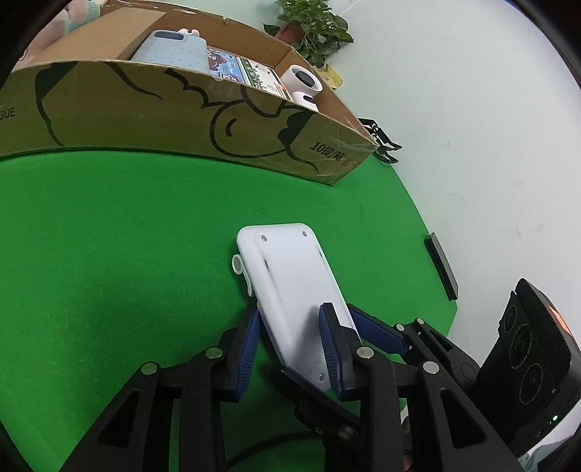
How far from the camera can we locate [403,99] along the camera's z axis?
0.54m

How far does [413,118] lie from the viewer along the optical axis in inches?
20.72

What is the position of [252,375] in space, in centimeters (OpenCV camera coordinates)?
(-2.2, 7.1, 11.4)

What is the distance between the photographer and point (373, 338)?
0.14 meters

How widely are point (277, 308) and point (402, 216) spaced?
40.1 cm

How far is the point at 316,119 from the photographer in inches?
6.10

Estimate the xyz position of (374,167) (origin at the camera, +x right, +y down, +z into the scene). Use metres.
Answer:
(0.186, -0.189, 0.449)

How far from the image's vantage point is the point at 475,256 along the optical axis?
438 mm

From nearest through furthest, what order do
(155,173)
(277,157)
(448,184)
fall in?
(155,173)
(277,157)
(448,184)

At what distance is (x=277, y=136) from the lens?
162 mm

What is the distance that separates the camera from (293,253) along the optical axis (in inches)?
5.48

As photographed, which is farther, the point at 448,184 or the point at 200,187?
the point at 448,184

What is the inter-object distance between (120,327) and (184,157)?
128 millimetres

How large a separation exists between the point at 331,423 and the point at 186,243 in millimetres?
125

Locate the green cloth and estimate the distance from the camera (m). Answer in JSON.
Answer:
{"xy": [109, 236], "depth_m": 0.094}

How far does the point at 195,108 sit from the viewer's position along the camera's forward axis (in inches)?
4.35

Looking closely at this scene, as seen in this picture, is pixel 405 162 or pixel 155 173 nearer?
pixel 155 173

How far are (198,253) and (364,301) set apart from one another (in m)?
0.16
